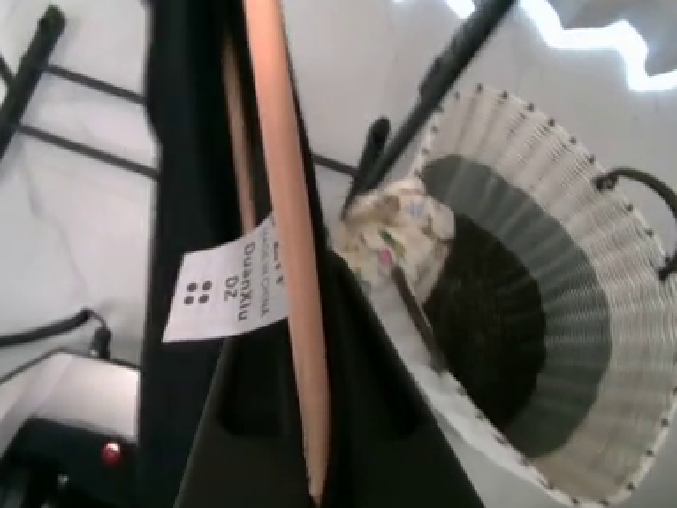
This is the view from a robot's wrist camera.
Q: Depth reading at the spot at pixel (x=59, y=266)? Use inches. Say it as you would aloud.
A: forty inches
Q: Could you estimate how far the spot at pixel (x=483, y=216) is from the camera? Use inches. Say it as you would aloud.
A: forty-one inches
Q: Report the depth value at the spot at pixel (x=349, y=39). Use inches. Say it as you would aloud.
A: forty-nine inches
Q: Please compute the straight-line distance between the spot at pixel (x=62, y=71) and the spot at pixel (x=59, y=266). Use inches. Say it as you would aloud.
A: sixteen inches
